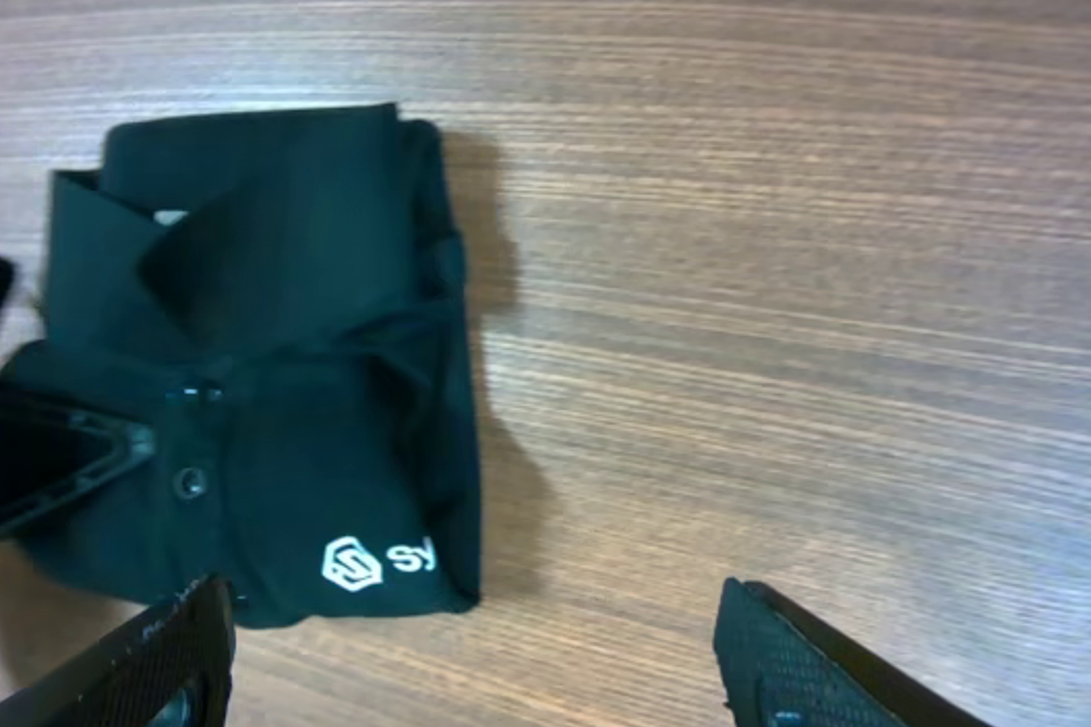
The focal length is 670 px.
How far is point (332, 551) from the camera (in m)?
0.252
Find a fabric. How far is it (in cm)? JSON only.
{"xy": [255, 322], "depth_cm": 25.5}
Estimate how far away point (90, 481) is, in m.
0.269
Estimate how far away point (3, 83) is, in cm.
34.9
